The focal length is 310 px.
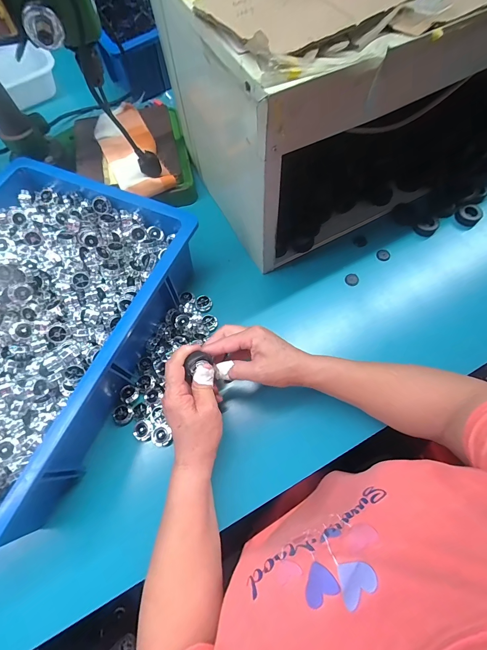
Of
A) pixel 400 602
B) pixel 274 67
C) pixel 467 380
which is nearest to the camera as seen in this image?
pixel 400 602

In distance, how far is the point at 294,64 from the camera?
0.879 ft

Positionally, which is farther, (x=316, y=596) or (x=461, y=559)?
(x=316, y=596)

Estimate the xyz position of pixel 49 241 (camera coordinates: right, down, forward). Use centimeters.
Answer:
(-27.7, -11.9, 44.8)

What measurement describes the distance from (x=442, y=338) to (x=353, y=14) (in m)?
0.859

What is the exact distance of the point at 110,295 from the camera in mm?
418

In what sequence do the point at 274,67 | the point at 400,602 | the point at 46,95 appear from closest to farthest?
the point at 400,602, the point at 274,67, the point at 46,95

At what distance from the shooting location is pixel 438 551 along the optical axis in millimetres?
217

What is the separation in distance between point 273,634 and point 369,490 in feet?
0.478

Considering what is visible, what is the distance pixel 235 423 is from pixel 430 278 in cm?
42.5

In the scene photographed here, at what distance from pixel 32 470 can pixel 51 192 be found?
40.8 centimetres

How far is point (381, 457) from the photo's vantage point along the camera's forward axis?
1.590ft

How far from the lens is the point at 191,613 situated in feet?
0.977

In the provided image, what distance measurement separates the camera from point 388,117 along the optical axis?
658mm

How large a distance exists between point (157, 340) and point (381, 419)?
32.3 cm

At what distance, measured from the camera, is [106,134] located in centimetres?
57.6

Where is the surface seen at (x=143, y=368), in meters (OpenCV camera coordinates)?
(-0.144, 0.063, 0.452)

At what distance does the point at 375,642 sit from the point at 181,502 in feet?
0.684

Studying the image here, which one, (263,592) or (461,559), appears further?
(263,592)

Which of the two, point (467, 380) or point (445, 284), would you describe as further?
point (445, 284)

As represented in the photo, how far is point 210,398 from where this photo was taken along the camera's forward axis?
0.356 meters

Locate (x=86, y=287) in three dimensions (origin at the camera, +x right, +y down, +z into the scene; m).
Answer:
(-0.211, -0.050, 0.419)

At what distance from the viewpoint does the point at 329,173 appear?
21.07 inches
